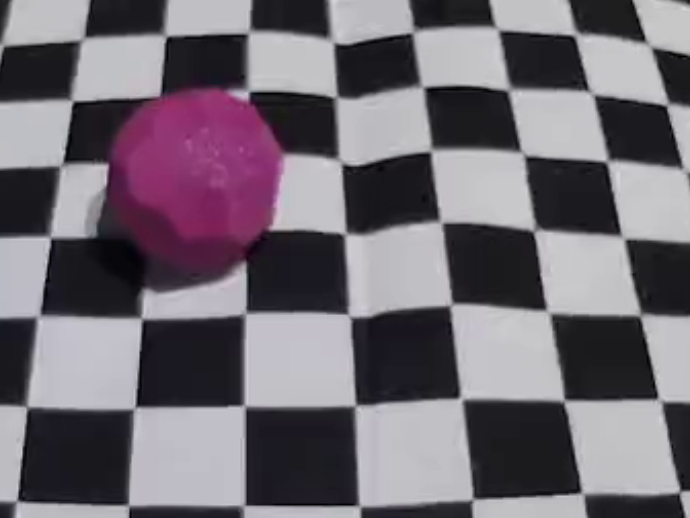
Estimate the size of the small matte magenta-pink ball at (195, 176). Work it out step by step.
True size ≈ 3.5 cm
Edges: (195, 89), (195, 276)
Size in pixels = 276 - 89 = 187 px
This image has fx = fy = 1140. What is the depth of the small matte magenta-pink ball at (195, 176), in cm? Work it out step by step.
Depth = focal length * true size / size in pixels = 1140 * 3.5 / 187 = 21.3 cm
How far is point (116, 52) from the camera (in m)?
0.253
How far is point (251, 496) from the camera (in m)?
0.195
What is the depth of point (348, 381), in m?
0.208
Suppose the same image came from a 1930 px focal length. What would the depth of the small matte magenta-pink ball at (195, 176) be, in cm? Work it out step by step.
Depth = focal length * true size / size in pixels = 1930 * 3.5 / 187 = 36.1 cm
